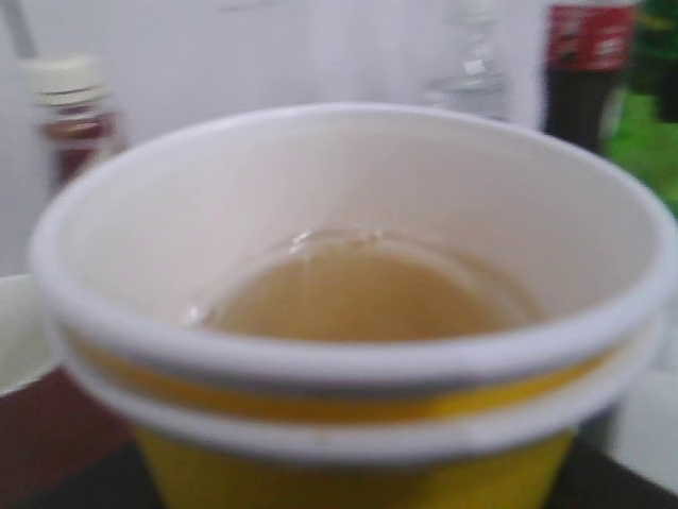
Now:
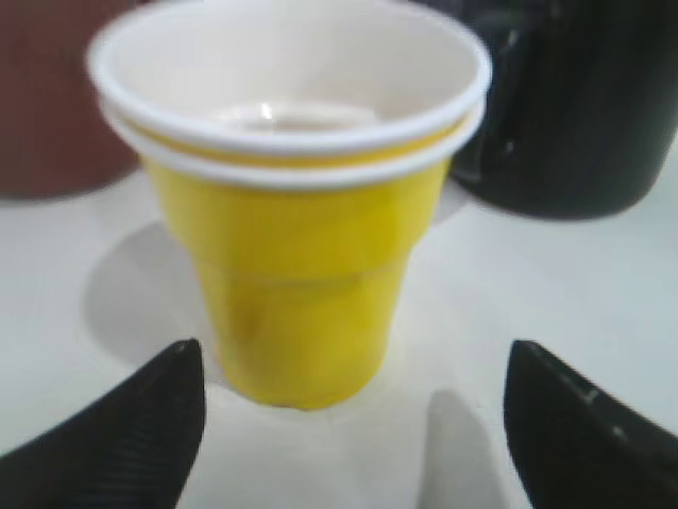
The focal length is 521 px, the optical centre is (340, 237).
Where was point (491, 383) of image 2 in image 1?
out of view
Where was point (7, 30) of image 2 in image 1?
[14, 447]
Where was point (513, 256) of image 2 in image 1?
out of view
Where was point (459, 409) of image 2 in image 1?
out of view
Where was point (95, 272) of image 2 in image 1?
out of view
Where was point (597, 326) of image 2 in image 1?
out of view
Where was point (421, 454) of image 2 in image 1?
out of view
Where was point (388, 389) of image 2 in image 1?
out of view
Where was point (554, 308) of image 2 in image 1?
out of view
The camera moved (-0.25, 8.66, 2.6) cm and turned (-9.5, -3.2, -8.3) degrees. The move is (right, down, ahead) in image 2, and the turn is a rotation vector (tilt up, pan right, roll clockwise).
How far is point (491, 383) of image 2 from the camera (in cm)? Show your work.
Match in image 1: out of view, so can't triangulate
Depth ≈ 14.3 cm
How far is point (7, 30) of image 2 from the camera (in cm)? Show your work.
Match in image 1: (14, 447)
Lens distortion: small
With the camera's turn undone = (14, 447) rotated by (9.5, 3.2, 8.3) degrees = (47, 305)
Disparity in y = 305 - 30 = 275 px
Pixels from centre = 305 - 237 = 68 px
Depth = (focal length × move down - pixels from centre × move ahead) / disparity = (521 × 8.66 - 68 × 2.6) / 275 = (4511.86 - 176.8) / 275 = 4335.06 / 275 = 15.8 cm
